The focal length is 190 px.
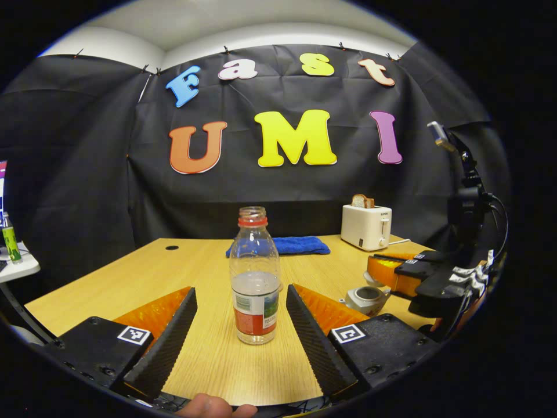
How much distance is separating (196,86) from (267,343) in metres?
1.169

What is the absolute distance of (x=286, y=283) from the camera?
0.379 meters

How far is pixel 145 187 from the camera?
0.682 metres

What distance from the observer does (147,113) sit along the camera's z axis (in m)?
0.663

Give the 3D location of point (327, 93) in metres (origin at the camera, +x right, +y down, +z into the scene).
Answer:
(0.273, -0.632, 0.714)

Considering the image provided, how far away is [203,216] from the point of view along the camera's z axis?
718mm

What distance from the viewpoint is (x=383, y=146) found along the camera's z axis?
2.234 ft

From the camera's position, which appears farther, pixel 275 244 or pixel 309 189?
pixel 309 189

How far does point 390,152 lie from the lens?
68.0 centimetres

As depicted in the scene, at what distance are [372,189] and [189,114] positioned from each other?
93.9 cm

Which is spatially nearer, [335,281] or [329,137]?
[335,281]

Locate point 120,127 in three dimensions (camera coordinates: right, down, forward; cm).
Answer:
(-76.3, -48.7, 57.8)

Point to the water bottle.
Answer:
(255, 278)

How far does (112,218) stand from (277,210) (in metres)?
0.737

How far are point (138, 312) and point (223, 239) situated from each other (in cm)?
68.5

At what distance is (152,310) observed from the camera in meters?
0.082

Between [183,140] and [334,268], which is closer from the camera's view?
[334,268]

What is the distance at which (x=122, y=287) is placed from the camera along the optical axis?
0.262 metres
